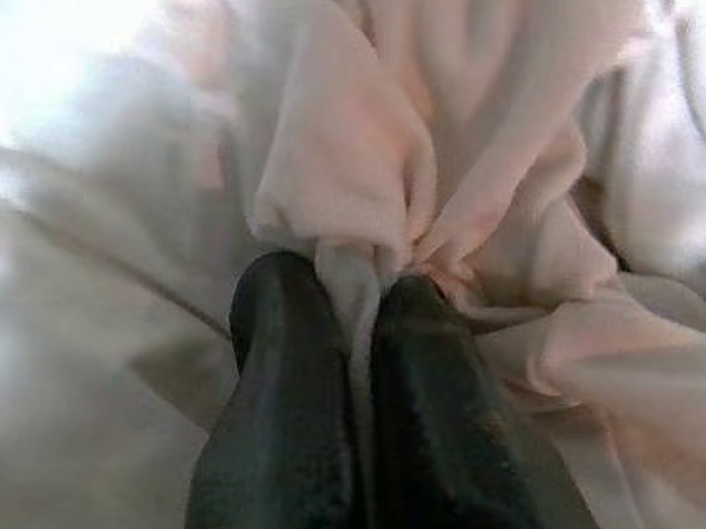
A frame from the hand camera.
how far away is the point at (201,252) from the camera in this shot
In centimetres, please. 9.7cm.
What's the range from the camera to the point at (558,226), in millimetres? 98mm.
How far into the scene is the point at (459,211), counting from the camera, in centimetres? 9.2cm.
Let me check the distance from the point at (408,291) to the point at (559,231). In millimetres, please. 29mm.
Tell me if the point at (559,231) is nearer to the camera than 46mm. No.
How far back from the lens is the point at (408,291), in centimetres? 8.2cm.
